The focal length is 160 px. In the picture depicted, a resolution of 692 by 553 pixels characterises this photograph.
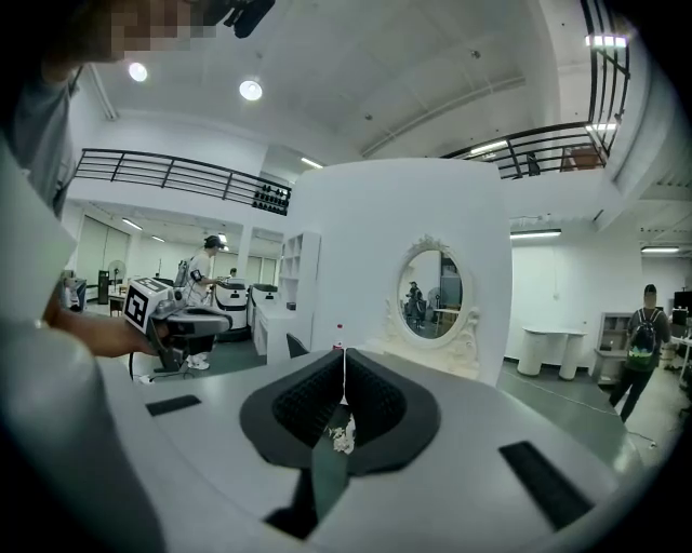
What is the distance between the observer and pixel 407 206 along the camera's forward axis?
1151 millimetres

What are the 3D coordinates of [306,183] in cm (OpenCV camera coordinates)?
(-84.2, -186.2, 308.1)

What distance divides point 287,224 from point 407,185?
128.47 inches

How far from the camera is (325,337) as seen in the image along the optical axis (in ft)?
6.084

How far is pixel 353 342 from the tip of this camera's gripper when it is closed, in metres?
1.506

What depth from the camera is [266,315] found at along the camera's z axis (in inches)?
74.98

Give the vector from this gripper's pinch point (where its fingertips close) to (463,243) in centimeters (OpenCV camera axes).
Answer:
(67.1, -22.3, 71.1)

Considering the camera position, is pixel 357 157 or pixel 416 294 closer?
pixel 416 294

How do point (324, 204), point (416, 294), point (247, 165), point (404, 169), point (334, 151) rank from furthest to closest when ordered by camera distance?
1. point (334, 151)
2. point (247, 165)
3. point (324, 204)
4. point (404, 169)
5. point (416, 294)

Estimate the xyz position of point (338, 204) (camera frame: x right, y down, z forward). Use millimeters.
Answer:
(-104, -853, 1946)

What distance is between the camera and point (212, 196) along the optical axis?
112.86 inches

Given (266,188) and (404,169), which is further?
(266,188)

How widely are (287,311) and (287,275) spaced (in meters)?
0.540

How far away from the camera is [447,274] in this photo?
894 mm

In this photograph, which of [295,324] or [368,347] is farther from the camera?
[295,324]

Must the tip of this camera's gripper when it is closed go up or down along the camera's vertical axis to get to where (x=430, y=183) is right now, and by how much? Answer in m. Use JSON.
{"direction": "up", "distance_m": 0.690}

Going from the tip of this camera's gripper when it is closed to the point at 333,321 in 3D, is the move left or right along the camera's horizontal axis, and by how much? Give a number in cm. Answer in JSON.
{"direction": "left", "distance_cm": 14.5}

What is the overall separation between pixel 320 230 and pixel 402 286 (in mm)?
1516

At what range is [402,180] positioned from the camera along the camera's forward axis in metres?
1.202

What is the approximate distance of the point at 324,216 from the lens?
86.39 inches

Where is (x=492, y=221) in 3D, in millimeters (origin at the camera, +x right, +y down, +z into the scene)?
(784, -277, 694)

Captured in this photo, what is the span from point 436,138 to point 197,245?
7626 mm

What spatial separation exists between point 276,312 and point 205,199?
315.1 centimetres

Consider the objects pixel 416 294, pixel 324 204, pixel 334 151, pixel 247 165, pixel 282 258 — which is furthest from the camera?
pixel 334 151

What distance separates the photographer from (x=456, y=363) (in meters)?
0.731

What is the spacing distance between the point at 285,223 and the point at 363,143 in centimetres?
390.2

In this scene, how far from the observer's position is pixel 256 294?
2898 millimetres
